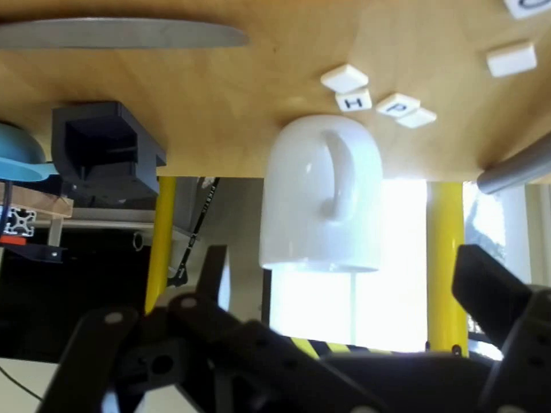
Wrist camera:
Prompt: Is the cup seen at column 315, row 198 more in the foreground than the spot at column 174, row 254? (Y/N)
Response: Y

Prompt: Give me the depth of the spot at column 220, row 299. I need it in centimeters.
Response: 12.8 cm

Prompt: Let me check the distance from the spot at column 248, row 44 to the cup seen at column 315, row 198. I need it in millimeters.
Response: 96 mm

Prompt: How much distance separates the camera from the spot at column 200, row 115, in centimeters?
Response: 28.6 cm

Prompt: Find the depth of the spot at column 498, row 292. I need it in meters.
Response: 0.132 m

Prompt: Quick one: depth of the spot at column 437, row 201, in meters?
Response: 0.725 m

